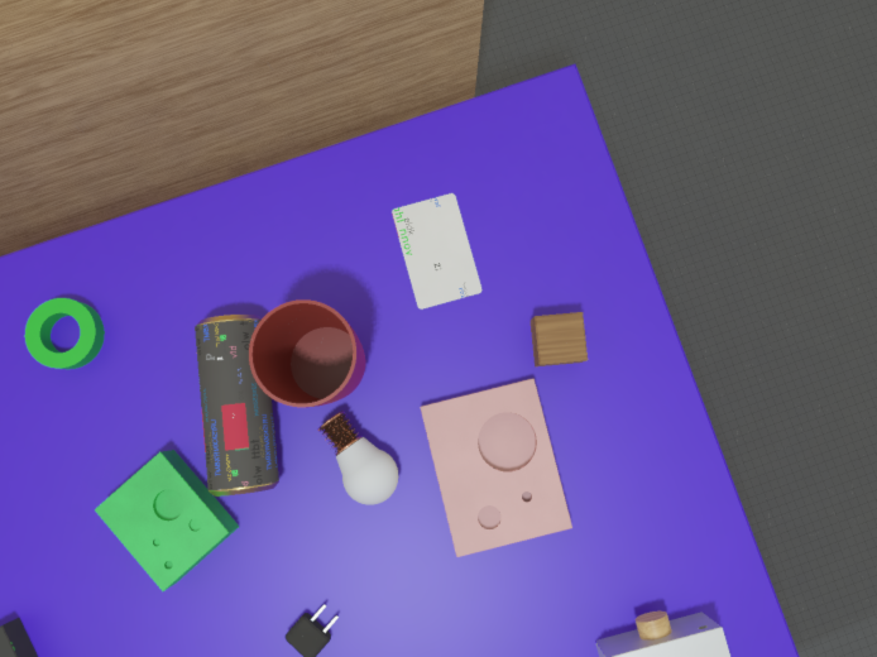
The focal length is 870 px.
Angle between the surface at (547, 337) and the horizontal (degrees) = 0
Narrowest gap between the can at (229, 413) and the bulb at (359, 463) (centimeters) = 3.3
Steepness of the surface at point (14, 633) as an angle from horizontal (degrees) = 89
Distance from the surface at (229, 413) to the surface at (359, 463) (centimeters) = 10.4
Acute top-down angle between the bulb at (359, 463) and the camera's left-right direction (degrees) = 54
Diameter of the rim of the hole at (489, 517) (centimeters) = 1.8
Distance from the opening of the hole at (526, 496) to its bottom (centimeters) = 0.9
